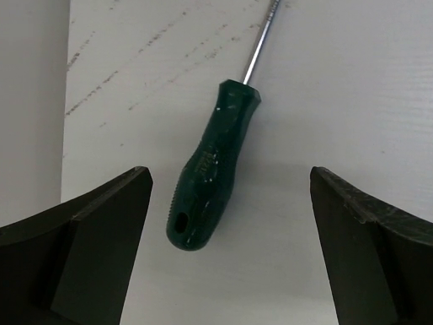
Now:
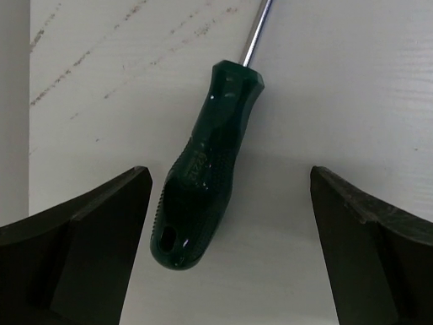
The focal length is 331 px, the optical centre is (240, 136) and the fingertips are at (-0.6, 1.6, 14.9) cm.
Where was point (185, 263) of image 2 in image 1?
[196, 244]
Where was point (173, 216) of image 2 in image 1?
[185, 204]
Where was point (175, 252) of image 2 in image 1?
[187, 234]
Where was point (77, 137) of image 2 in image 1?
[105, 142]
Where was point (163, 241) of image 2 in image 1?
[177, 224]
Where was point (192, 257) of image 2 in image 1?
[201, 238]
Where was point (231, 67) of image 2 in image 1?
[233, 84]
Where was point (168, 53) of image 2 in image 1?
[182, 73]
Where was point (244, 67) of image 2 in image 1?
[244, 85]
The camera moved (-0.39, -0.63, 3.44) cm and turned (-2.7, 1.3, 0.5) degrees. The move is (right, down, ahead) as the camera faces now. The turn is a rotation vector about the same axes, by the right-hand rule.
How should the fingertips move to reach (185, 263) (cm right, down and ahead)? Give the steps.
Match in image 1: (196, 244)
Lens distortion: small
With the camera's turn undone = (196, 244) rotated by (2.7, -1.3, -0.5) degrees = (190, 228)
Shift in y = 228 - 263 = -35 px
Pixels from centre = 228 - 136 = 92 px
Depth = (focal length * move down - pixels from centre * move ahead) / shift = (331 * (-0.63) - 92 * 3.44) / (-35) = (-208.53 - 316.48) / (-35) = -525.01 / (-35) = 15.0 cm
Right of the camera = (x - centre x) * depth / focal length = (185 - 240) * 15.0 / 331 = -2.5 cm
Down from the camera = (y - centre y) * depth / focal length = (263 - 136) * 15.0 / 331 = 5.8 cm
From the fingertips = (right, down, depth) - fingertips = (-2.5, 5.8, 15.0) - (-0.6, 1.6, 14.9) = (-1.9, 4.2, 0.1) cm
Would closing now pinch that exact spot? no
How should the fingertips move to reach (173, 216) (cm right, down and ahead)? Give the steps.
Match in image 1: (185, 204)
Lens distortion: small
With the camera's turn undone = (185, 204) rotated by (2.7, -1.3, -0.5) degrees = (178, 189)
Shift in y = 189 - 216 = -27 px
Pixels from centre = 189 - 136 = 53 px
Depth = (focal length * move down - pixels from centre * move ahead) / shift = (331 * (-0.63) - 53 * 3.44) / (-27) = (-208.53 - 182.32) / (-27) = -390.85 / (-27) = 14.5 cm
Right of the camera = (x - centre x) * depth / focal length = (173 - 240) * 14.5 / 331 = -2.9 cm
Down from the camera = (y - centre y) * depth / focal length = (216 - 136) * 14.5 / 331 = 3.5 cm
From the fingertips = (right, down, depth) - fingertips = (-2.9, 3.5, 14.5) - (-0.6, 1.6, 14.9) = (-2.3, 1.9, -0.4) cm
Would closing now pinch that exact spot? maybe
